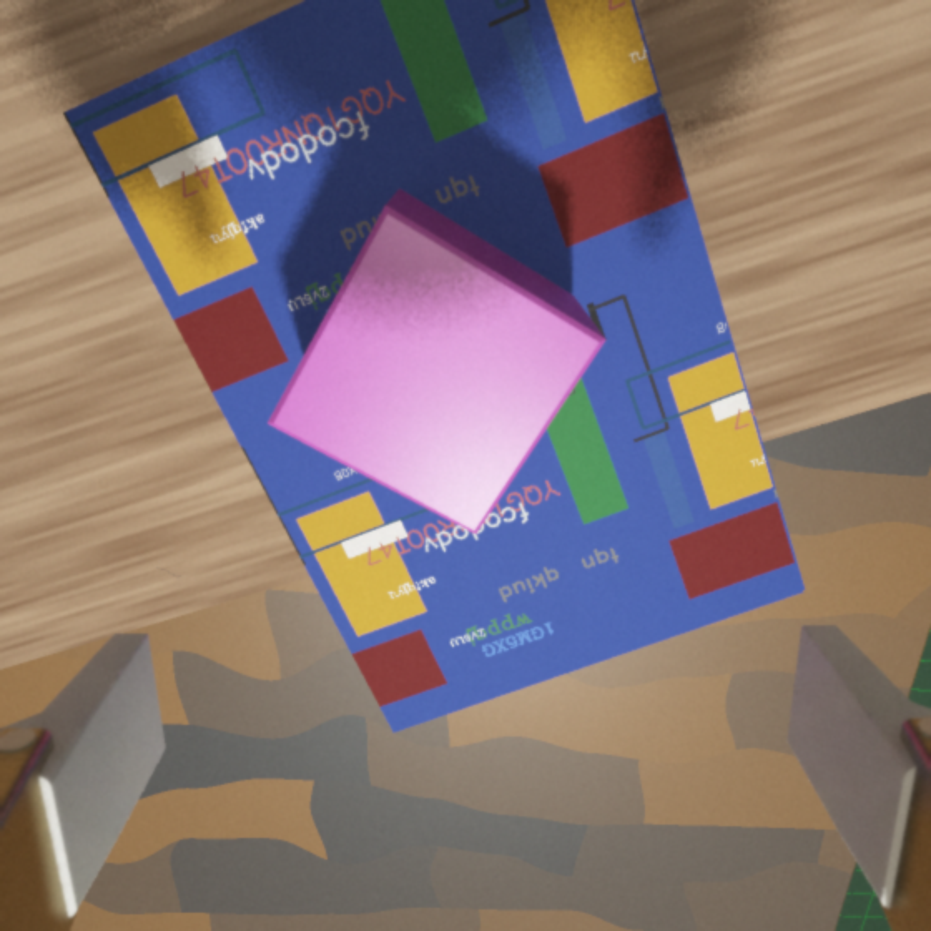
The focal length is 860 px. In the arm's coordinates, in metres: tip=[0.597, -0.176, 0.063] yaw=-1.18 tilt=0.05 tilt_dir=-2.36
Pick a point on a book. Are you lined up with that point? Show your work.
Book: at (546, 183)
Going straight down, the gripper lands at: (466, 513)
Error right in the image ≈ 0.024 m
Error up in the image ≈ 0.074 m
Image right, in the arm's axes = (cos(yaw), sin(yaw)) = (cos(-1.18), sin(-1.18)) = (0.381, -0.925)
Image up, in the arm's axes = (-sin(yaw), cos(yaw)) = (0.925, 0.381)
Move = error right × image right + error up × image up = 0.024 × (0.381, -0.925) + 0.074 × (0.925, 0.381) = (0.078, 0.006) m
Goal = tip + move = (0.597, -0.176) + (0.078, 0.006) = (0.675, -0.170) m
Distance to move = √(0.078² + 0.006²) = 0.078 m
Lined up (within 0.02 m)? 0.078 ≥ 0.02, so no
